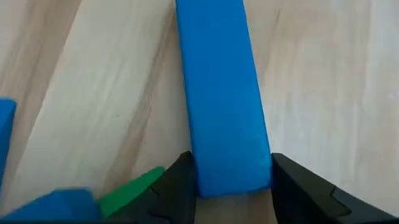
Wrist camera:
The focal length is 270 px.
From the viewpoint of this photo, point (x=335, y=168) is eleven centimetres away.
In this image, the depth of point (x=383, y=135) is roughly eleven centimetres.
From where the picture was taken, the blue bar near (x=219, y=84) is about ten centimetres away.
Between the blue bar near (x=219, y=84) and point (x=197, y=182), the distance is four centimetres.
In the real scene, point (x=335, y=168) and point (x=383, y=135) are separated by three centimetres, point to point.
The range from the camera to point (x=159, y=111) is twelve centimetres.
